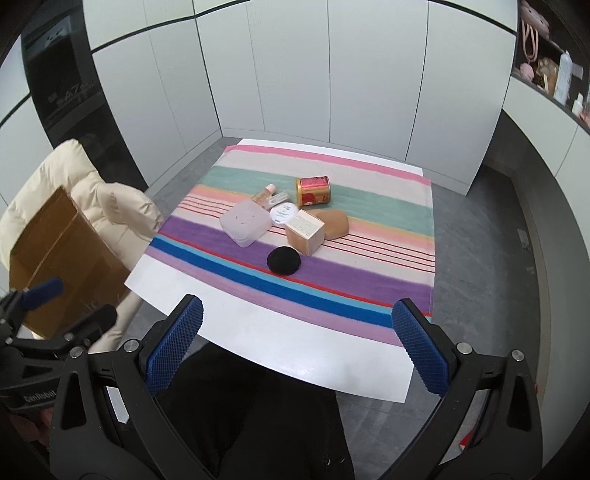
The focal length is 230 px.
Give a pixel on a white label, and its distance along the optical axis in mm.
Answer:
(305, 232), 356 mm

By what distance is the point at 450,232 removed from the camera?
939 millimetres

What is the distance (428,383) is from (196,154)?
1.75 meters

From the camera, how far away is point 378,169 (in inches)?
20.75

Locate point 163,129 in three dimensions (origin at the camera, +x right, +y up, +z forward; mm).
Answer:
(-827, 649, 1144)

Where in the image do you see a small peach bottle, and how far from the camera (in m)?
[264,195], 0.457 m

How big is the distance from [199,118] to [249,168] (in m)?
1.19

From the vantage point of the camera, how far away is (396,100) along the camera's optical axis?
3.005 ft

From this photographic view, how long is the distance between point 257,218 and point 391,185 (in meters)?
0.31

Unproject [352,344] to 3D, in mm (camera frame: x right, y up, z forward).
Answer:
(82, -159, 289)

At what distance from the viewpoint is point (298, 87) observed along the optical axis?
1.10m

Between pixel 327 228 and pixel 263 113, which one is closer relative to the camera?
pixel 327 228

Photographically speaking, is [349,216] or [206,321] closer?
[206,321]

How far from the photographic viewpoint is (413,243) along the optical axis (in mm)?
386

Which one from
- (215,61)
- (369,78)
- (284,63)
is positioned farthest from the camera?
(215,61)

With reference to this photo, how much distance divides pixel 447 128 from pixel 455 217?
0.47 m

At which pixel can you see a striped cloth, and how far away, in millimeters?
(387, 214), 435 millimeters

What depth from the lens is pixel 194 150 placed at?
1.46 meters

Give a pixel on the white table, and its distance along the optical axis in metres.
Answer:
(257, 332), 0.311 metres

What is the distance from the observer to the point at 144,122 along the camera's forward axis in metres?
0.99

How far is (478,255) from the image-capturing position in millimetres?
837

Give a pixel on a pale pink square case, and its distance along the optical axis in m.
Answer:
(245, 222), 0.411 m

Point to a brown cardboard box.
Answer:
(62, 258)
